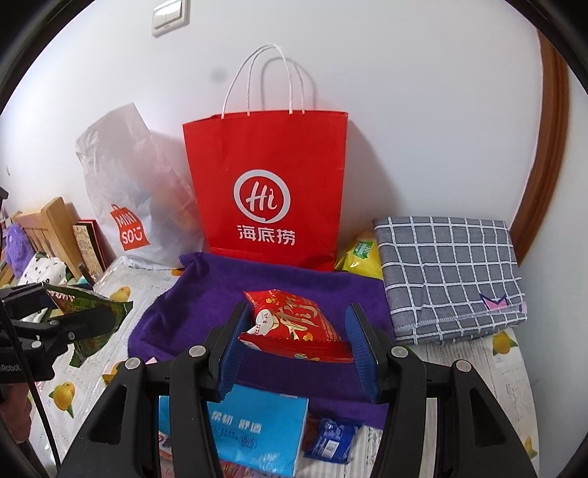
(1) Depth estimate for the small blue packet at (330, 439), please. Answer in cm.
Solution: roughly 17.7cm
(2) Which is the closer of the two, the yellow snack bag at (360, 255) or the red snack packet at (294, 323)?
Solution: the red snack packet
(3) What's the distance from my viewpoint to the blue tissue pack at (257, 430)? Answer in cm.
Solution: roughly 15.8cm
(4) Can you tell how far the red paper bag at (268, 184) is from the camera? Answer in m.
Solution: roughly 0.296m
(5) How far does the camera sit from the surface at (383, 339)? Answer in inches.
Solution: roughly 3.2in
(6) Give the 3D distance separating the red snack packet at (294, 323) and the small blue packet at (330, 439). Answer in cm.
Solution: roughly 18.6cm
